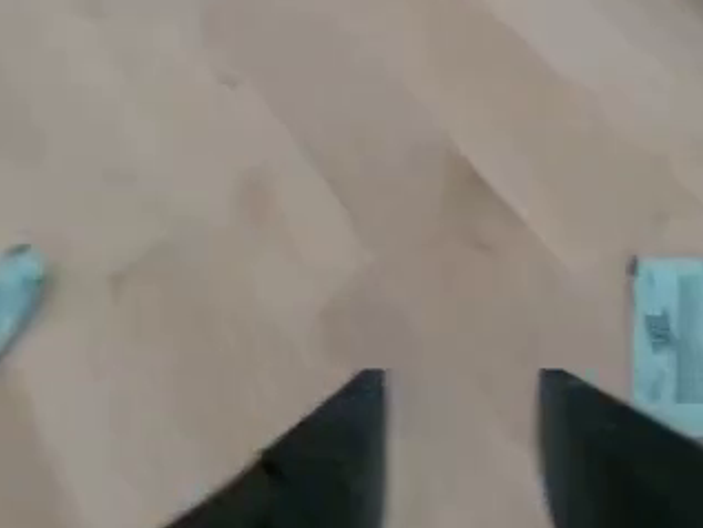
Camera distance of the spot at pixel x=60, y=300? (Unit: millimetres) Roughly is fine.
It's roughly 294 mm from the lens.
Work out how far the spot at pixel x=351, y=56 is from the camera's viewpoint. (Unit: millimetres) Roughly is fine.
Approximately 302 mm.
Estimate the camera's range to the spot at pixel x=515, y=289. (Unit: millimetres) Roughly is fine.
About 242 mm.
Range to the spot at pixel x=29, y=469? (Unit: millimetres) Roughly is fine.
About 267 mm.
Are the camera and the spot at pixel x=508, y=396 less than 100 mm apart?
No.
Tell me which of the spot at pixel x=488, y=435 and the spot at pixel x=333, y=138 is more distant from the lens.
The spot at pixel x=333, y=138 is the more distant one.
